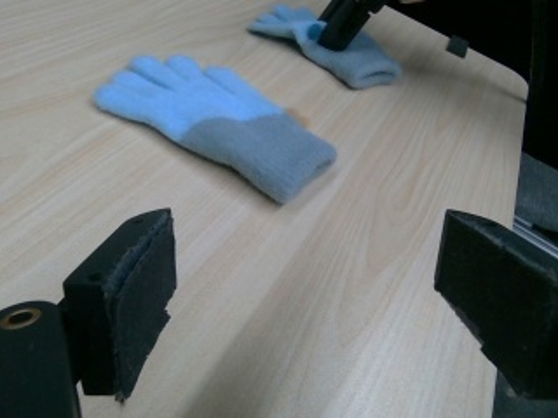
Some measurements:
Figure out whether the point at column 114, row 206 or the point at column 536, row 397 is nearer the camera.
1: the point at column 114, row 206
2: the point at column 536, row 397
2

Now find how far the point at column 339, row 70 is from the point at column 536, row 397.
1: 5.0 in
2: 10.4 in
2

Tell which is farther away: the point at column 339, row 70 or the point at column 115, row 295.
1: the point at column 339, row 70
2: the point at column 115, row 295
1

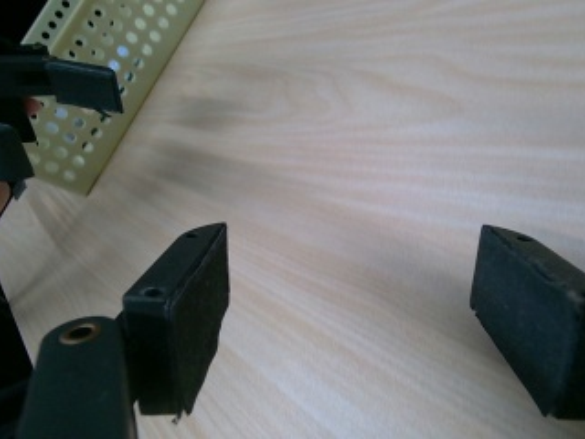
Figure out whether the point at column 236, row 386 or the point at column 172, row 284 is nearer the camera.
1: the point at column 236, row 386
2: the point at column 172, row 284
2

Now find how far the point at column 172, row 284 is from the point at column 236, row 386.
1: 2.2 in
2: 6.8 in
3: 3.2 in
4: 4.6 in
4

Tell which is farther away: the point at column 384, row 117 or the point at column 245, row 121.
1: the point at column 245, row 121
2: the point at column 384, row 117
1

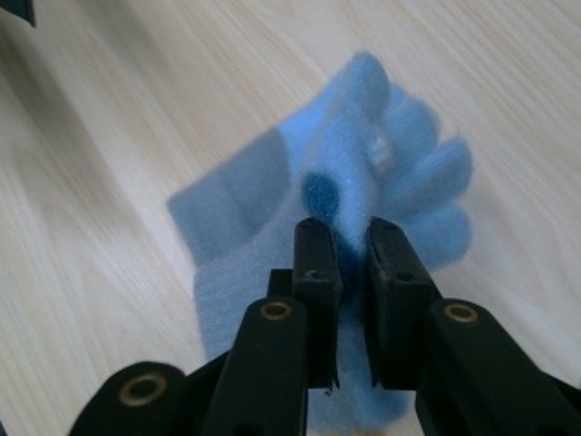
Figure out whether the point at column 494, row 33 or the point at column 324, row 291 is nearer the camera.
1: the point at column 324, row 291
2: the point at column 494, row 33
1

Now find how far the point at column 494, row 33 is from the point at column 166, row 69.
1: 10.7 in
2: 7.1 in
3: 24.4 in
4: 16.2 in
2

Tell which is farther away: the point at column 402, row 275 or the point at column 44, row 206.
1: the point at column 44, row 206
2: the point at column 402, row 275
1

